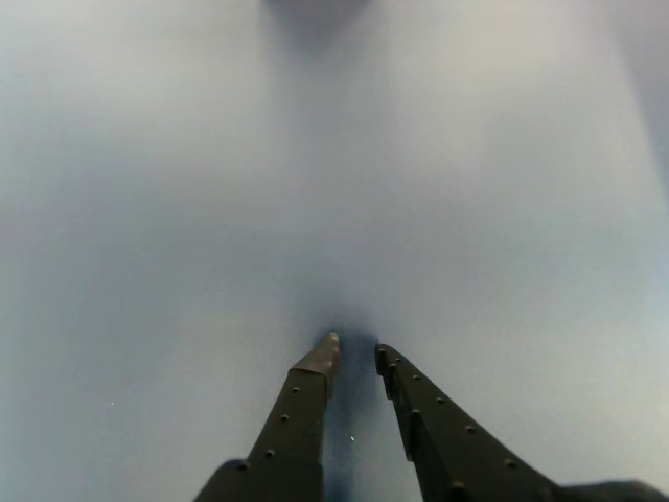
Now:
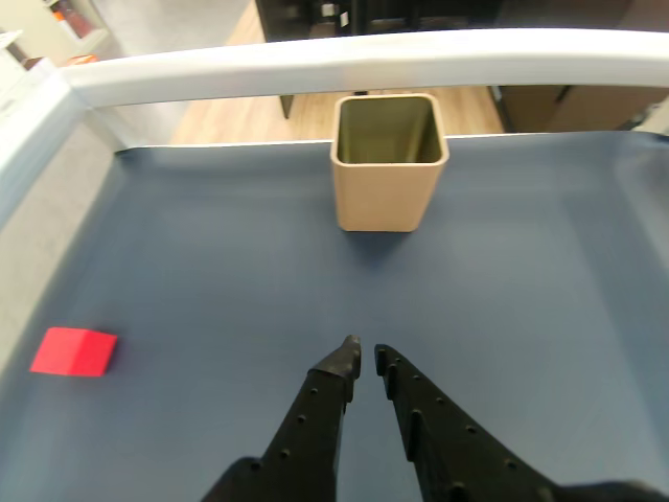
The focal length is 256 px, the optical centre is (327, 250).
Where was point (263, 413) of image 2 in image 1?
[138, 270]
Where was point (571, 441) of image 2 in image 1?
[599, 269]
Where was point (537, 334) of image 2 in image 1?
[578, 120]
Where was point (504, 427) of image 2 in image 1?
[509, 256]
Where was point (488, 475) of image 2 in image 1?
on the gripper
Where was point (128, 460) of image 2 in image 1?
out of view
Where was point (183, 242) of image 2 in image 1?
out of view
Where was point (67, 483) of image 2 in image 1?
out of view
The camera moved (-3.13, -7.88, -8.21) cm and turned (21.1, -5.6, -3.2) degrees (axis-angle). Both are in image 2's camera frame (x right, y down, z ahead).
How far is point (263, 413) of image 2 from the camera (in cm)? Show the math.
Same point in image 1: (138, 270)
Lens distortion: small
Corrected for the turn = (138, 270) rotated by (-21.1, 5.6, 3.2) degrees = (156, 357)
Disparity in x = 156 - 263 = -107 px
Pixels from centre = 156 - 327 = -171 px
Depth = (focal length * move right - pixels from centre * move ahead) / disparity = (256 * (-3.13) - (-171) * (-8.21)) / (-107) = (-801.28 - 1403.91) / (-107) = -2205.19 / (-107) = 20.6 cm
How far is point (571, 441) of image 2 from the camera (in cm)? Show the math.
Same point in image 1: (599, 269)
Lens distortion: small
Corrected for the turn = (599, 269) rotated by (-21.1, 5.6, 3.2) degrees = (695, 402)
Disparity in x = 695 - 571 = 124 px
Pixels from centre = 695 - 327 = 368 px
Depth = (focal length * move right - pixels from centre * move ahead) / disparity = (256 * (-3.13) - 368 * (-8.21)) / 124 = (-801.28 - (-3021.28)) / 124 = 2220 / 124 = 17.9 cm
